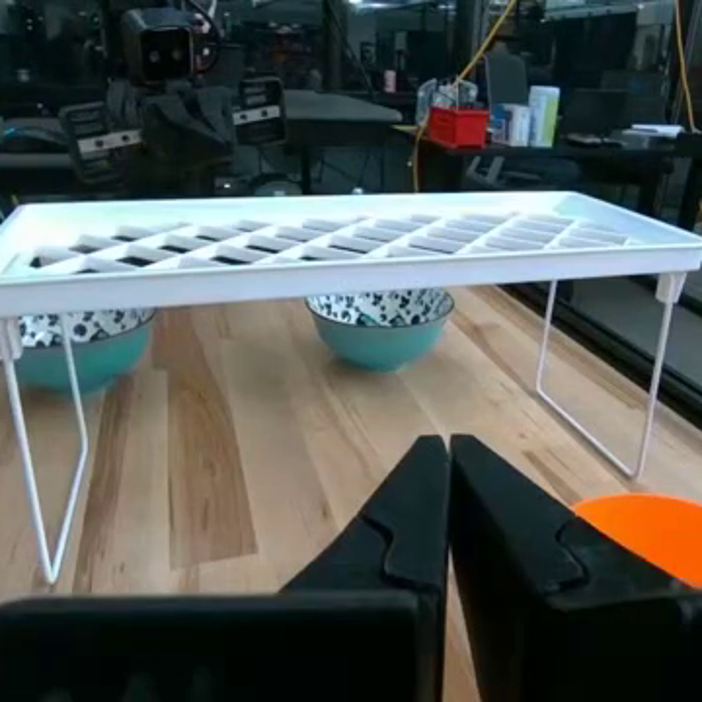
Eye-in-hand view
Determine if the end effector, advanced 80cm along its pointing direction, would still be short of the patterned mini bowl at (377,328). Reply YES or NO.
NO
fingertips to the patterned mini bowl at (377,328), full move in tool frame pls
2.3cm to the left; 9.3cm down; 35.6cm forward
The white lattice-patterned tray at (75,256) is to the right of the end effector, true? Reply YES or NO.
NO
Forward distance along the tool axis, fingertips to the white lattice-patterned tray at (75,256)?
roughly 20.4cm
